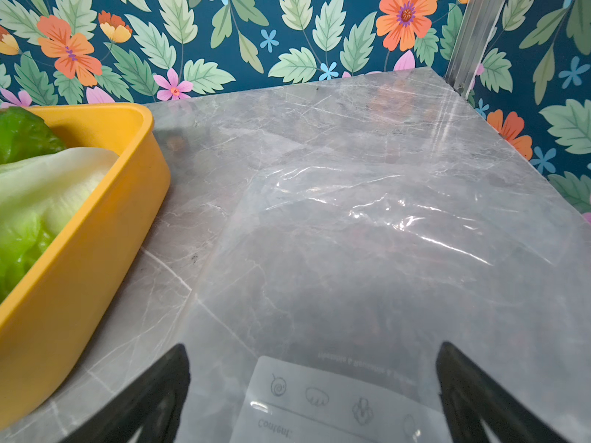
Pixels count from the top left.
Input: which one is more distant the surface at <332, 254> or the surface at <567, 37>
Answer in a sentence.
Output: The surface at <567, 37>, it's more distant.
Input: Need depth of the surface at <577, 283> from the camera. Use centimetres. No need to be exact. Answer in a sentence.
Output: I'd say 16 centimeters.
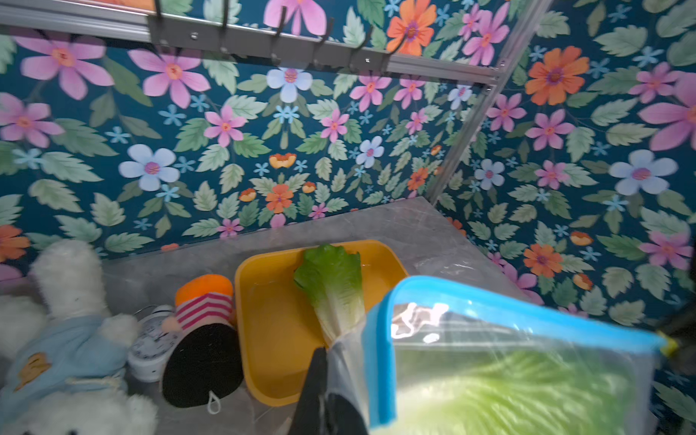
Input: which one is more distant the surface at <505, 246> or the surface at <587, 94>
Answer in a sentence.
Output: The surface at <505, 246>, it's more distant.
Input: Need depth of the surface at <41, 243> from the camera. Use centimetres. No need to be exact. Answer in a sentence.
Output: I'd say 41 centimeters.
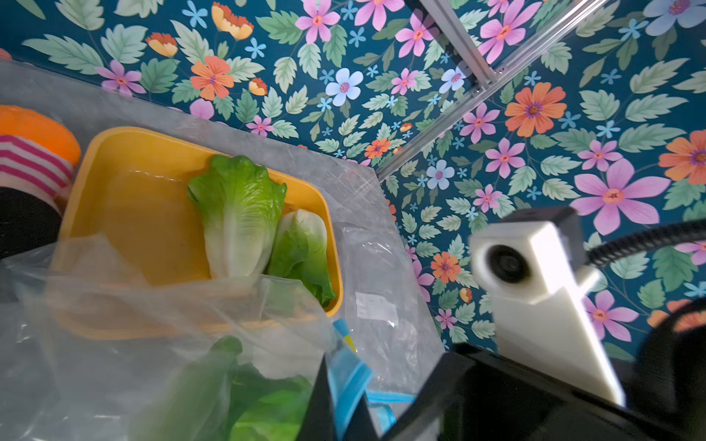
Input: which one is more distant the surface at <510, 170> or the surface at <61, 44>
Answer in a sentence.
Output: The surface at <510, 170>, it's more distant.
Input: Need depth of the surface at <277, 83> from the camera. Use centimetres. No need to be exact. Answer in a sentence.
Output: I'd say 50 centimeters.
